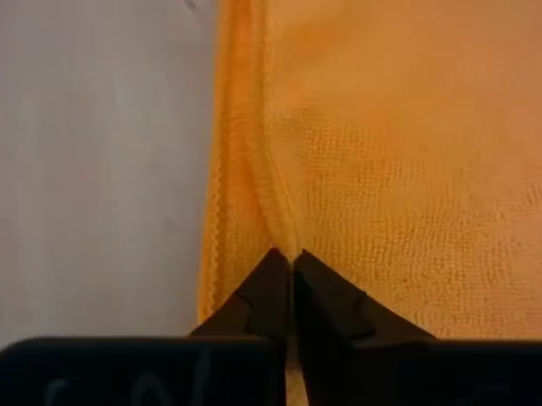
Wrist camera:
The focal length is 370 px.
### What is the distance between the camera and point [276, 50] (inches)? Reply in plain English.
5in from the camera.

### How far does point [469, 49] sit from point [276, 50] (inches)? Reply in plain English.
Straight line: 3in.

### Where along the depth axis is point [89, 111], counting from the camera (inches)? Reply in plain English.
Around 5in.

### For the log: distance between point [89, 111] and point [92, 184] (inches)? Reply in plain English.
I get 1in.

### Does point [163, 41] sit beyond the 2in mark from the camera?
yes

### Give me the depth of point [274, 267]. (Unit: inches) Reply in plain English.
It's roughly 4in from the lens.

